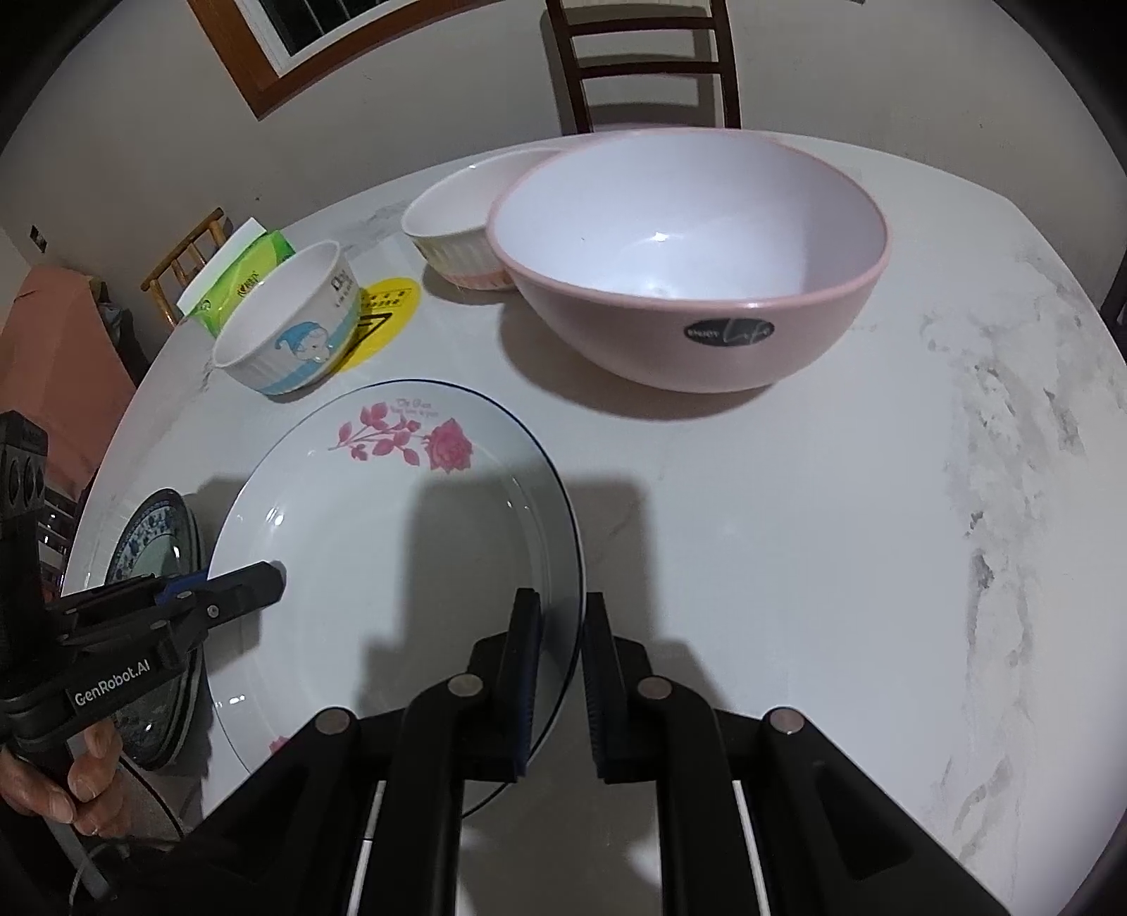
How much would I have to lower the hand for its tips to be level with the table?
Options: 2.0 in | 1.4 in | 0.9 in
0.9 in
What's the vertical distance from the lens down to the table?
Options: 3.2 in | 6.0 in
6.0 in
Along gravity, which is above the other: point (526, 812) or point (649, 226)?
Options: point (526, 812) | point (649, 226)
point (649, 226)
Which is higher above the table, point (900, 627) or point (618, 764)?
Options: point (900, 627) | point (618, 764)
point (618, 764)
